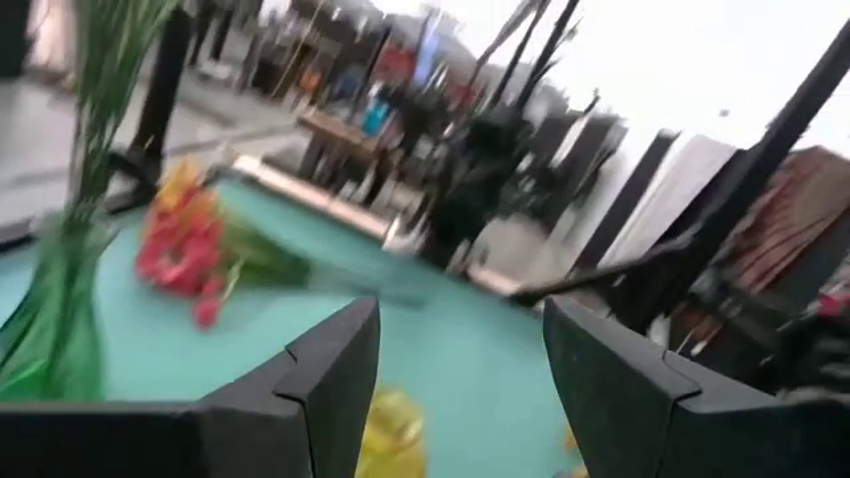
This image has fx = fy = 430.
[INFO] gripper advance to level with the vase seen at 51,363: 11 centimeters
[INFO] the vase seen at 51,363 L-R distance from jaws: Left by 23 centimeters
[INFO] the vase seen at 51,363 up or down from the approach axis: Down
